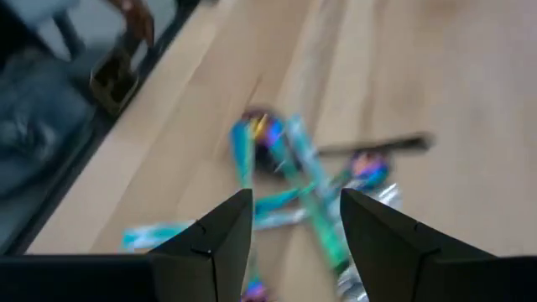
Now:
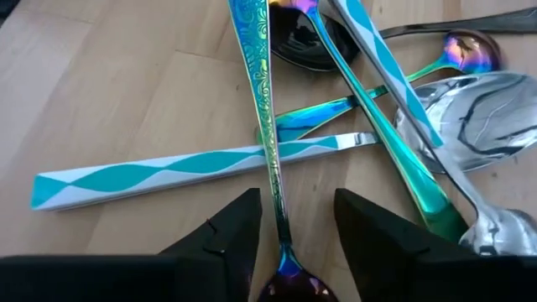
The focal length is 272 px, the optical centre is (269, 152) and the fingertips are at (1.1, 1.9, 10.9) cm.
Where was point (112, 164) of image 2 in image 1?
[164, 223]
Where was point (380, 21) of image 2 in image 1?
[319, 141]
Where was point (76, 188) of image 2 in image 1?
[145, 238]
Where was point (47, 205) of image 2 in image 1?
[130, 246]
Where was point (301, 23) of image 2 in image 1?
[269, 154]
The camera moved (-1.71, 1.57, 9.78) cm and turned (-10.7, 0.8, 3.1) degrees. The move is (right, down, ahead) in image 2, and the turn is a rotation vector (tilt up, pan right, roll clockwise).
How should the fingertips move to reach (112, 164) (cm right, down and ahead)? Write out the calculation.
In image 1: (164, 223)
Lens distortion: small
Corrected for the turn = (164, 223) rotated by (10.7, -0.8, -3.1) degrees = (166, 176)
Parallax in x = 166 − 112 = 54 px
Pixels from centre = 166 − 269 = -103 px
Depth = (focal length × move right − pixels from centre × move ahead) / parallax = (272 × (-1.71) − (-103) × 9.78) / 54 = (-465.12 − (-1007.34)) / 54 = 542.22 / 54 = 10.0 cm
Right of the camera = (x − centre x) × depth / focal length = (112 − 269) × 10.0 / 272 = -5.8 cm
Down from the camera = (y − centre y) × depth / focal length = (164 − 152) × 10.0 / 272 = 0.4 cm
Offset = (right, down, depth) − fingertips = (-5.8, 0.4, 10.0) − (1.1, 1.9, 10.9) = (-6.9, -1.5, -0.9) cm
Between the fingers? no
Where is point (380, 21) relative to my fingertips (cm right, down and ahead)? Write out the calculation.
In image 1: (319, 141)
Lens distortion: small
Corrected for the turn = (319, 141) rotated by (10.7, -0.8, -3.1) degrees = (314, 87)
Parallax in x = 314 − 380 = -66 px
Pixels from centre = 314 − 269 = 45 px
Depth = (focal length × move right − pixels from centre × move ahead) / parallax = (272 × (-1.71) − 45 × 9.78) / (-66) = (-465.12 − 440.1) / (-66) = -905.22 / (-66) = 13.7 cm
Right of the camera = (x − centre x) × depth / focal length = (380 − 269) × 13.7 / 272 = 5.6 cm
Down from the camera = (y − centre y) × depth / focal length = (21 − 152) × 13.7 / 272 = -6.6 cm
Offset = (right, down, depth) − fingertips = (5.6, -6.6, 13.7) − (1.1, 1.9, 10.9) = (4.5, -8.5, 2.8) cm
Between the fingers? no
